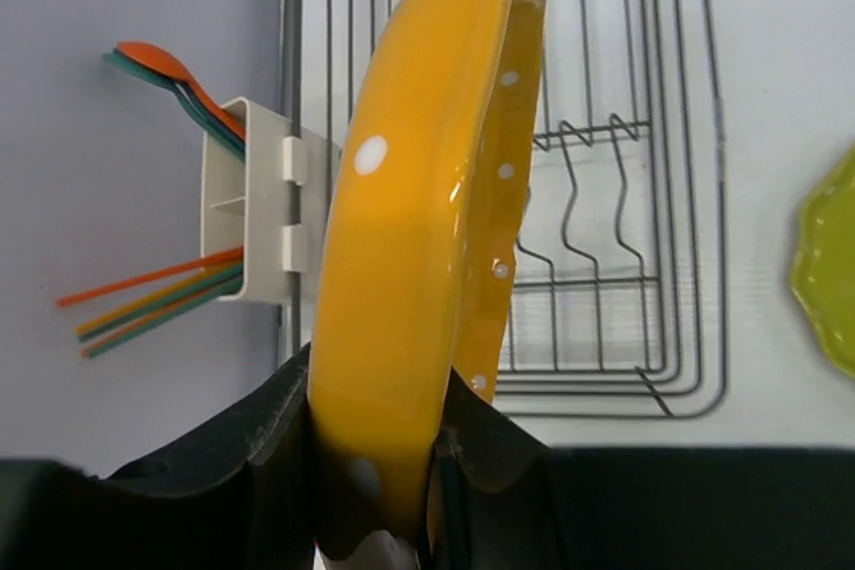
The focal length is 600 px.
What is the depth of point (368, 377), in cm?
8.8
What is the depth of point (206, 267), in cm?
38.4
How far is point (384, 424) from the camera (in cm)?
8.9
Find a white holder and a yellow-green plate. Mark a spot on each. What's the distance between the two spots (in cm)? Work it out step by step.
White holder: at (291, 247), depth ≈ 38.5 cm
Yellow-green plate: at (840, 270), depth ≈ 37.5 cm
Offset across the image ≈ 35.1 cm
Depth offset = 38.5 - 37.5 = 1.0 cm
Straight-line distance = √(offset across the image² + depth offset²) = √(35.1² + 1.0²) = 35.1 cm
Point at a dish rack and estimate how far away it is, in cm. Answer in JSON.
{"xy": [618, 323], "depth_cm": 42.3}
